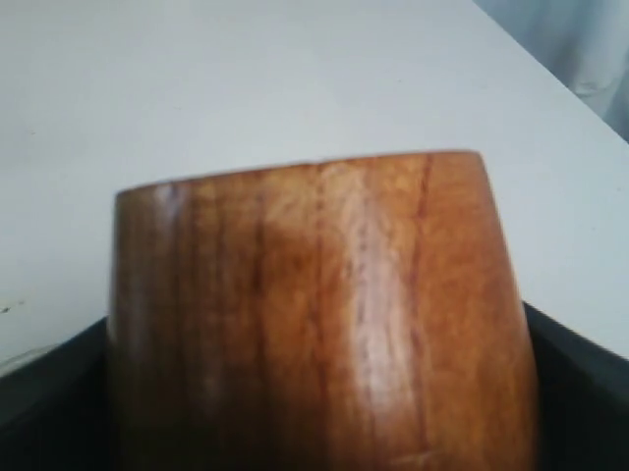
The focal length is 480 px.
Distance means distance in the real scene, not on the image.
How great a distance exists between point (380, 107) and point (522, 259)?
0.701 ft

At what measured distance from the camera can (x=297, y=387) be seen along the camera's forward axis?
6.7 centimetres

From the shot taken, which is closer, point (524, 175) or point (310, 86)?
point (524, 175)

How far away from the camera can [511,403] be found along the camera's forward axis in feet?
0.25

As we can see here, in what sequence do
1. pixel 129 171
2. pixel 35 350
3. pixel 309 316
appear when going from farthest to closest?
pixel 129 171, pixel 35 350, pixel 309 316

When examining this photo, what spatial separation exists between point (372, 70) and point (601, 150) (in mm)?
246

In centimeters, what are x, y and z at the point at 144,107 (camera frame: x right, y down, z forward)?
(-16.3, -10.5, 47.0)

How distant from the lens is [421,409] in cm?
6.8

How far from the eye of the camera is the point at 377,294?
6.9cm

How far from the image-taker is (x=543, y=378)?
0.09 metres

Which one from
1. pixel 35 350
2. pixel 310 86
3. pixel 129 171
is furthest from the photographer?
pixel 310 86

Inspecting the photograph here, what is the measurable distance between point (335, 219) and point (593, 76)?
78.4cm

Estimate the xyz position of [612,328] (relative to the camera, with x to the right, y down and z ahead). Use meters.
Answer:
(0.200, 0.075, 0.326)

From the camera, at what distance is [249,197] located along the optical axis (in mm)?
69

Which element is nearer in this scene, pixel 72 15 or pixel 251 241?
pixel 251 241

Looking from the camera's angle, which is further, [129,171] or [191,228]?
[129,171]

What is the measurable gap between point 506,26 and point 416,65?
0.43m

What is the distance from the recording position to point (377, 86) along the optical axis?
0.52 meters

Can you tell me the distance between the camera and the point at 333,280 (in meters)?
0.07

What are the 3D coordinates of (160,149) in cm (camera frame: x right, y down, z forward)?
(-13.5, -5.8, 42.8)

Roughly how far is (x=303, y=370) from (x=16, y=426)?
0.130 ft

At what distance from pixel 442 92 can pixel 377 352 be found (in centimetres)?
49.7

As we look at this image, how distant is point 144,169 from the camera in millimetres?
409
